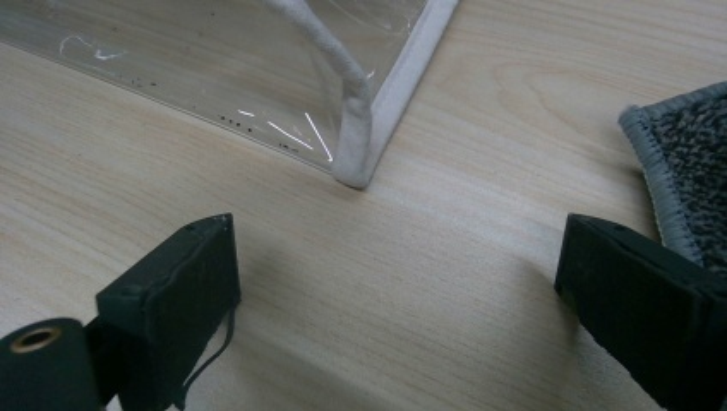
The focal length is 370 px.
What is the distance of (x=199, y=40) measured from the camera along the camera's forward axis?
151mm

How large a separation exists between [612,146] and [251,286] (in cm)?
12.3

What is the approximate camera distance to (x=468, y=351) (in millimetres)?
94

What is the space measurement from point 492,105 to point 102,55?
153mm

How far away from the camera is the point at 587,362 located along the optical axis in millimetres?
93

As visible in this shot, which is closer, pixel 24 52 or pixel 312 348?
pixel 312 348

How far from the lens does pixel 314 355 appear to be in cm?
9.4

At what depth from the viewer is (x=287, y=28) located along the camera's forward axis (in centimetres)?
15.3

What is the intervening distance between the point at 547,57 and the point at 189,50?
14.1cm

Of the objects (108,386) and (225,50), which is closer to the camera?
(108,386)

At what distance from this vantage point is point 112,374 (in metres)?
0.054

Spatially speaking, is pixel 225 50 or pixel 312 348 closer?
pixel 312 348

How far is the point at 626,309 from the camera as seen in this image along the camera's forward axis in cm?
6.8

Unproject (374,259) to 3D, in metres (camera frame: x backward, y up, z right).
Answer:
(-0.106, -0.015, 0.003)

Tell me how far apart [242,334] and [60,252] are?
0.202 feet

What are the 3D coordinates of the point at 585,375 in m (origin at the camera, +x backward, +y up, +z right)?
(-0.091, -0.042, 0.055)

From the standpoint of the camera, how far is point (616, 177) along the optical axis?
11.8 centimetres
